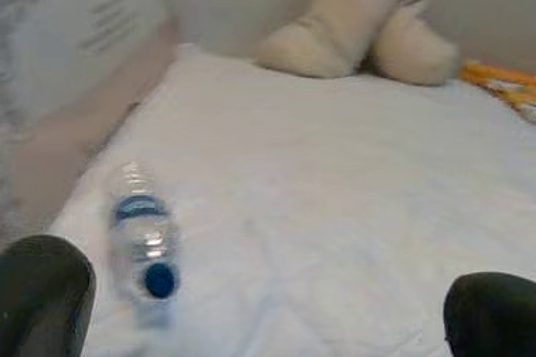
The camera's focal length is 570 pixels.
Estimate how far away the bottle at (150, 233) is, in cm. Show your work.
True size ≈ 5.9 cm
Endpoints: (110, 233), (177, 233)
Size in the image = 177 - 110 = 67 px
Depth = focal length * true size / size in the image = 570 * 5.9 / 67 = 50.2 cm
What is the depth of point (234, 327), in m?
0.48
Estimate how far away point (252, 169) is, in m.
0.78
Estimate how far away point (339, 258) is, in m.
0.58
